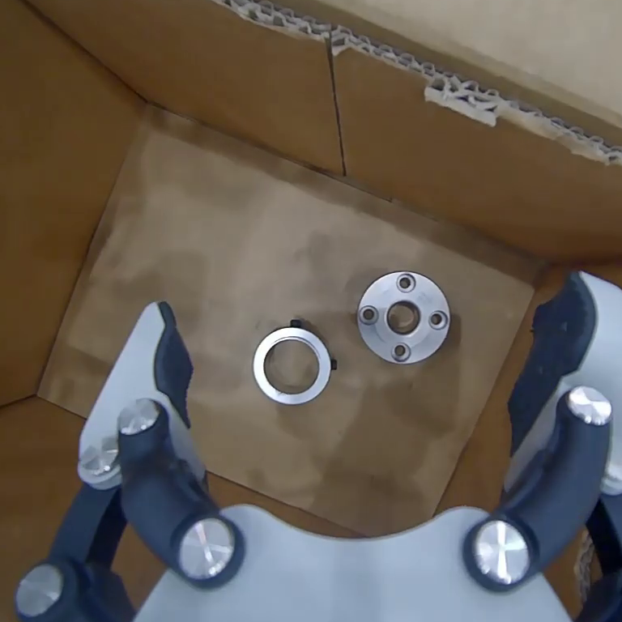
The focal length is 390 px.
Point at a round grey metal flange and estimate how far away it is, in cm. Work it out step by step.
Pixel: (402, 315)
Opposite edges: (357, 317), (449, 317)
Size in the image = 449 - 357 = 92 px
Real size ~ 5.7 cm
Depth = focal length * real size / size in the image = 390 * 5.7 / 92 = 24.2 cm
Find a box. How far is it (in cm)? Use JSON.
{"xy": [236, 101], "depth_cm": 18.5}
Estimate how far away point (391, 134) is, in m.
0.15
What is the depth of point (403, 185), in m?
0.22
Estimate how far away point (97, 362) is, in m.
0.26
